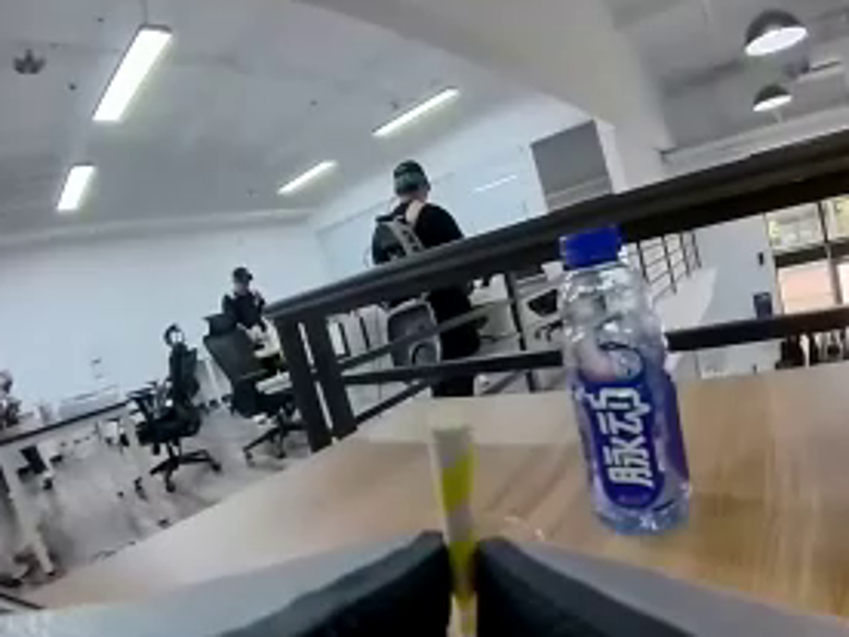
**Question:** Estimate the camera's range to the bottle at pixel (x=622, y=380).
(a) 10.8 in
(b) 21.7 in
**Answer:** a

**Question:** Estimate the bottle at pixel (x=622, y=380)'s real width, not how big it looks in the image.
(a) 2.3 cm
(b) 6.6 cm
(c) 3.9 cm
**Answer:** b

